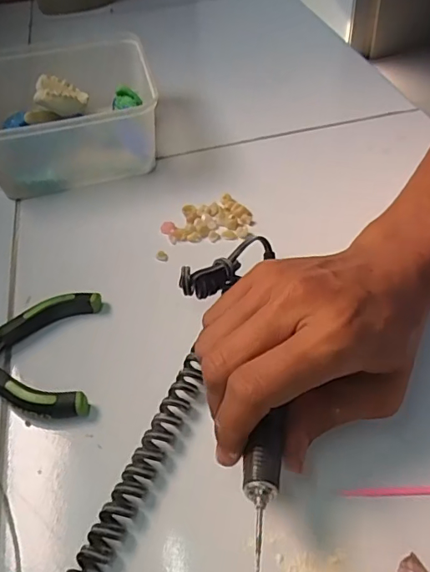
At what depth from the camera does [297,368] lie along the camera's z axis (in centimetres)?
21.8

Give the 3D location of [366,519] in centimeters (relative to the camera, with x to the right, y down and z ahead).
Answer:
(7.5, 11.4, 24.9)

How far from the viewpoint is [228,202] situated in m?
0.396

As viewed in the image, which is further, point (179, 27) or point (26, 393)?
point (179, 27)

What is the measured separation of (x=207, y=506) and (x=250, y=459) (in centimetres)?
4.7

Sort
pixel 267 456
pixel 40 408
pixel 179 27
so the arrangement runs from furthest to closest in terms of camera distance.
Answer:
pixel 179 27, pixel 40 408, pixel 267 456

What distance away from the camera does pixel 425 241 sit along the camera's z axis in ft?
0.942

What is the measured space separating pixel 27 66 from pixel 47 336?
0.317 metres

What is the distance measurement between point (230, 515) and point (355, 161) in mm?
313

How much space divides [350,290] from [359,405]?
0.195 ft

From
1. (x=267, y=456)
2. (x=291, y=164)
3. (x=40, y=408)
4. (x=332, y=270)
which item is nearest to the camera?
(x=267, y=456)

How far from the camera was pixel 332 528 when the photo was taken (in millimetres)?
248

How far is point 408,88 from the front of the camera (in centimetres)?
181.6

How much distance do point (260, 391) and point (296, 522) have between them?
8.2cm

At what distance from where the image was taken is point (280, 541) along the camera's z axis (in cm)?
24.6

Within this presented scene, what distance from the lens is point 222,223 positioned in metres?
0.387

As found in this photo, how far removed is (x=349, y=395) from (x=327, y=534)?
66 millimetres

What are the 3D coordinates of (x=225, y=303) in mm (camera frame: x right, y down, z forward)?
(6, 9, 277)

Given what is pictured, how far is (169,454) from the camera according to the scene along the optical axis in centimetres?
27.6

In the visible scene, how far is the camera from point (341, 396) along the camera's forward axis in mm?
249

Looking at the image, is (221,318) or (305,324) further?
(221,318)

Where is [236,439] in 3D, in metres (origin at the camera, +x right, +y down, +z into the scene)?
(0.010, 0.068, 0.226)

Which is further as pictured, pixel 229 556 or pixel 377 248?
pixel 377 248
